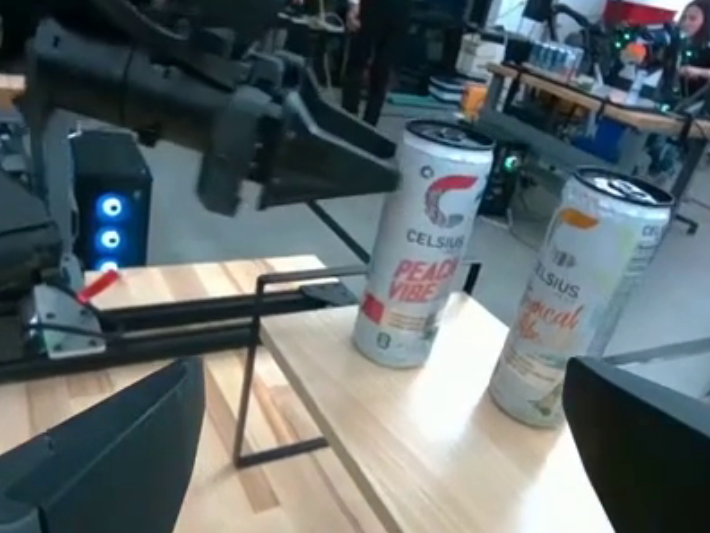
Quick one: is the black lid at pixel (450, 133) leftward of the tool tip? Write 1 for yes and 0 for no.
0

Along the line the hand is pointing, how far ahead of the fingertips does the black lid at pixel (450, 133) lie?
0.27 meters

